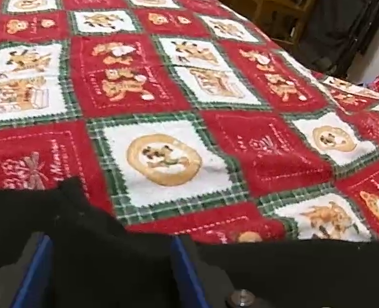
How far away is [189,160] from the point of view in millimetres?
218

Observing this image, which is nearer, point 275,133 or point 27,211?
point 27,211

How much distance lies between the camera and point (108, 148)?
0.212 m

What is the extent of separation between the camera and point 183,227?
18.5 centimetres

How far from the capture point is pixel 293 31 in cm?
186.4

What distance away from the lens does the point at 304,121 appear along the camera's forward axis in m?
0.314

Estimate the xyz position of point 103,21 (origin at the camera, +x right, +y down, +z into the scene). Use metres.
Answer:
(-0.106, -0.180, 0.364)

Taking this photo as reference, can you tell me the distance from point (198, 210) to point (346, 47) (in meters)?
1.743

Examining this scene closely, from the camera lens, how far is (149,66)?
304mm

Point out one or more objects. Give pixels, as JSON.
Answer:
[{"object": "black bag", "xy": [349, 10]}]

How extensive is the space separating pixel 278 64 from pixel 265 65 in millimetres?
29

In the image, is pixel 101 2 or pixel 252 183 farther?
pixel 101 2

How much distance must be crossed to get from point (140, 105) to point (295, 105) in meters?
0.186

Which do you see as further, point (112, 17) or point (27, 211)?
point (112, 17)

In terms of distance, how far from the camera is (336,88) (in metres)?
0.520

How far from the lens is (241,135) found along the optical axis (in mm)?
260

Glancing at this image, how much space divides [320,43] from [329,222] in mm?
1788

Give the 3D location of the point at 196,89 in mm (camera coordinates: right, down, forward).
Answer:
(9, -64, 294)
